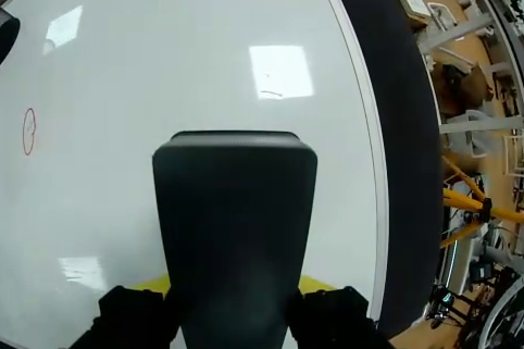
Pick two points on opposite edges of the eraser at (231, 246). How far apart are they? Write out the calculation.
Physical span ≈ 4.9 cm
Opposite edges: (163, 246), (306, 246)
Apparent span = 306 - 163 = 143 px
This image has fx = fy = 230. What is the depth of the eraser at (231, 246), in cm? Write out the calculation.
Depth = focal length * physical span / apparent span = 230 * 4.9 / 143 = 7.9 cm
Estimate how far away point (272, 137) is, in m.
0.071
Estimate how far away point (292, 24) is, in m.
0.169
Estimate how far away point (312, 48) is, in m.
0.172
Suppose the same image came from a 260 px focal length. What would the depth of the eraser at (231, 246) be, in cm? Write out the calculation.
Depth = focal length * physical span / apparent span = 260 * 4.9 / 143 = 8.9 cm
